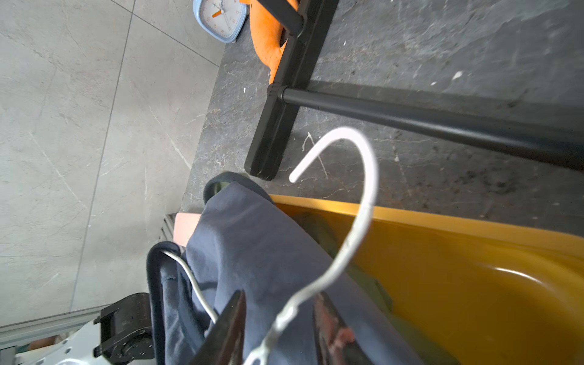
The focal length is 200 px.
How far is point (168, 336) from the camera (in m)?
0.155
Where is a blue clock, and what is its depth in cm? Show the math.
Pixel: (221, 19)
Edges: (198, 21), (244, 21)
Size in pixels = 244 - 198 = 46 px
True size ~ 9.2 cm
Distance = focal length * true size / size in pixels = 200 * 9.2 / 46 = 40.0 cm
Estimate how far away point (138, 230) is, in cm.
59.2
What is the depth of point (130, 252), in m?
0.597
